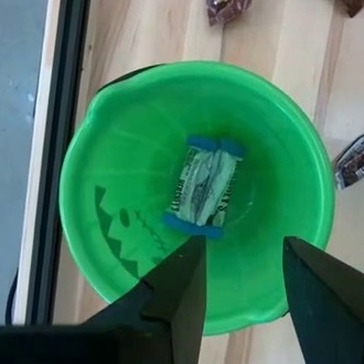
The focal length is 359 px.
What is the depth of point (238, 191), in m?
0.335
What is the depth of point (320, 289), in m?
0.077
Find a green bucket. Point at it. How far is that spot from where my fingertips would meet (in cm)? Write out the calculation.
Where the fingertips would meet: at (246, 251), depth ≈ 11.0 cm
Green bucket: at (299, 174), depth ≈ 24.1 cm
Forward = object depth - fingertip depth = 24.1 - 11.0 = 13.1 cm
Right of the fingertips ≈ 4.7 cm
Down from the fingertips ≈ -2.9 cm
Total distance = sqrt(forward^2 + right^2 + down^2) = sqrt(13.1^2 + 4.7^2 + (-2.9)^2) = 14.2 cm
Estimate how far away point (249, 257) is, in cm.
28.8
